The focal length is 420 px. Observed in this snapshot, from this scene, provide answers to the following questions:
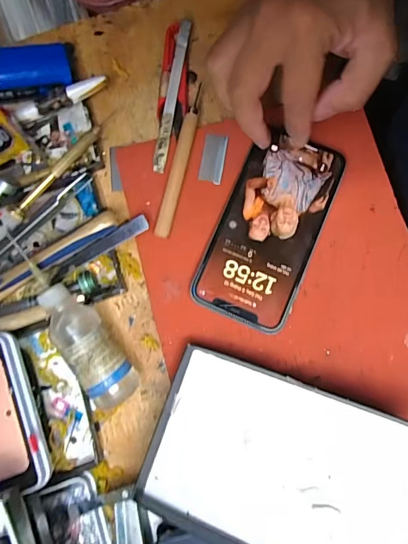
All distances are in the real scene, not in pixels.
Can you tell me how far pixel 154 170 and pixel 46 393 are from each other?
0.18m

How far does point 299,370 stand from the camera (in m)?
0.32

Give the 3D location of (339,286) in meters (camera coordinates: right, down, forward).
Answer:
(0.104, 0.007, 0.318)

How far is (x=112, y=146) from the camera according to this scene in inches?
13.44

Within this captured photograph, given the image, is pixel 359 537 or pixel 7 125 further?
pixel 7 125

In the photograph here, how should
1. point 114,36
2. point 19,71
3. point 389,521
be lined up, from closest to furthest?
point 389,521, point 19,71, point 114,36

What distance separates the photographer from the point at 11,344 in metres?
0.30

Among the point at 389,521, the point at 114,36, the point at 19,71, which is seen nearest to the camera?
the point at 389,521

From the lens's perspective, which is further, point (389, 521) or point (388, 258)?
point (388, 258)

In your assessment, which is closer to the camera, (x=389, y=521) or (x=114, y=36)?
(x=389, y=521)

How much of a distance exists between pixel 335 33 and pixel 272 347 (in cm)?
21.8

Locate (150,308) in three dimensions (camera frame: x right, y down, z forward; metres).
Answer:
(-0.039, 0.024, 0.334)

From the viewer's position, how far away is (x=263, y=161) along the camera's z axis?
0.32 m

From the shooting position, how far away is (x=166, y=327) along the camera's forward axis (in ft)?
1.08

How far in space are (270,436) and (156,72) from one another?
0.962 ft

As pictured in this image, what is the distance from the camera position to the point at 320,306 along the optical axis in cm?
31.8

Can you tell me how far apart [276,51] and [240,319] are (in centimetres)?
18.5

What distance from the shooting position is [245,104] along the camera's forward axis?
262 mm

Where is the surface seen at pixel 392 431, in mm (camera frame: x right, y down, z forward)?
(122, 98, 277)

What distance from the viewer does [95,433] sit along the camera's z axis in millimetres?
329

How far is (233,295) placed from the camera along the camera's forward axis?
316 millimetres

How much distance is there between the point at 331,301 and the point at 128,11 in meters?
0.29

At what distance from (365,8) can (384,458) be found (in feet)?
0.91
